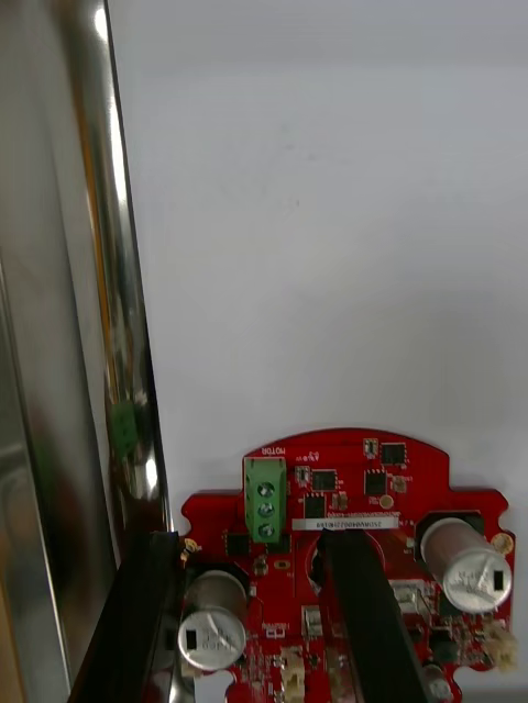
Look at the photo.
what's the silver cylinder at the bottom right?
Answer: a capacitor
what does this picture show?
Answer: it's a close view of a red circuit board on a pale surface, with dark gripper fingers at the bottom and shiny metal on the left.
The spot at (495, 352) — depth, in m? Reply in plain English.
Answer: Approximately 0.109 meters.
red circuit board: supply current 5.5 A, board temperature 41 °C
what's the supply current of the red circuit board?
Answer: the board's supply current is 5.5 A.
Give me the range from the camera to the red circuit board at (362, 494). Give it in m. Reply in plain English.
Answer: 0.114 meters.
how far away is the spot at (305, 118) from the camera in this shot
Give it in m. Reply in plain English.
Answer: 0.097 meters from the camera.
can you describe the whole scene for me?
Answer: a red circuit board with a green terminal block and silver capacitors sits at the bottom of a plain pale surface. two dark gripper fingers reach in from the bottom edge, over or next to the board. along the left side there's a shiny metal edge that reflects some of the scene.
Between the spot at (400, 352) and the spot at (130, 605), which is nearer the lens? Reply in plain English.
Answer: The nearer one is the spot at (130, 605).
